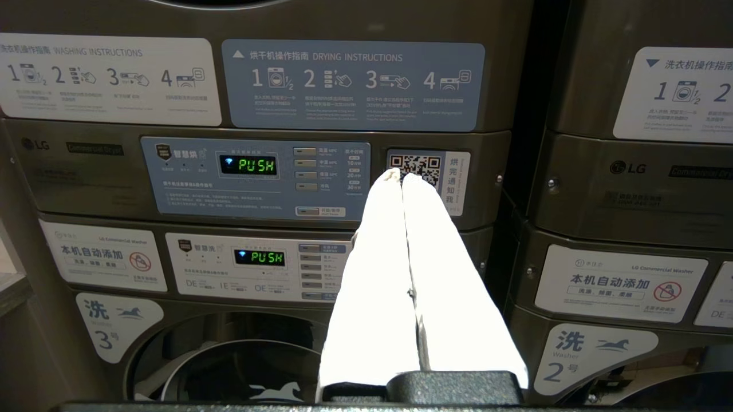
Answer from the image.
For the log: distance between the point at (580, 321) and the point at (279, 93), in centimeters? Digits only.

51.1

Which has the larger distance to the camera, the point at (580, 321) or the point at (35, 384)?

point at (35, 384)

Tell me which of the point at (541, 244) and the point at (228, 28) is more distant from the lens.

point at (541, 244)

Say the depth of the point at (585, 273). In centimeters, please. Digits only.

50.2

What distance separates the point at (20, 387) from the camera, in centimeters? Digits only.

69.7

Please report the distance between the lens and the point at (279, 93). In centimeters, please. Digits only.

41.9

